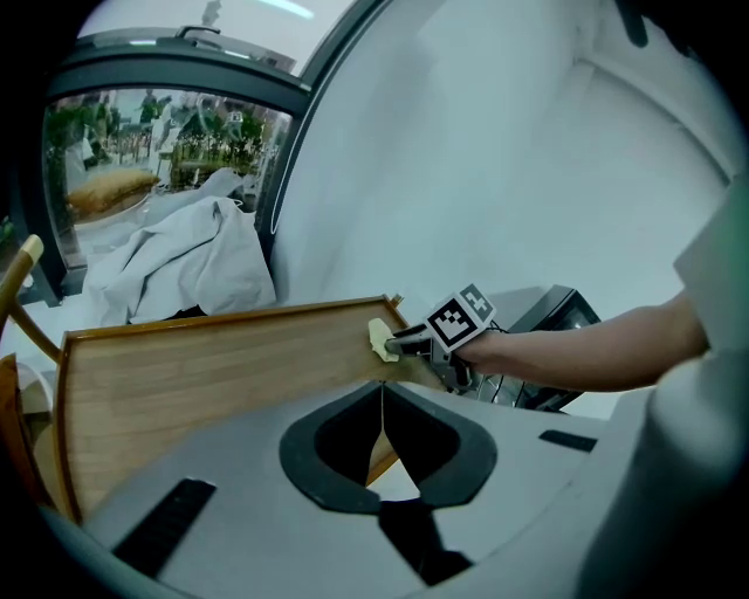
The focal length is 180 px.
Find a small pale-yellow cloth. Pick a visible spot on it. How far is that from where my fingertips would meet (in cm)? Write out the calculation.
Where the fingertips would meet: at (390, 379), depth: about 11.0 cm
Small pale-yellow cloth: at (380, 334), depth: about 35.8 cm
Ahead = object depth - fingertip depth = 35.8 - 11.0 = 24.8 cm
Right of the fingertips: about -0.2 cm
Down from the fingertips: about 2.1 cm
Distance = sqrt(ahead^2 + right^2 + down^2) = sqrt(24.8^2 + (-0.2)^2 + 2.1^2) = 24.9 cm
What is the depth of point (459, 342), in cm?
22.6
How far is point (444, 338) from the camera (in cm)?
24.0
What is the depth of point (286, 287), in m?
0.544
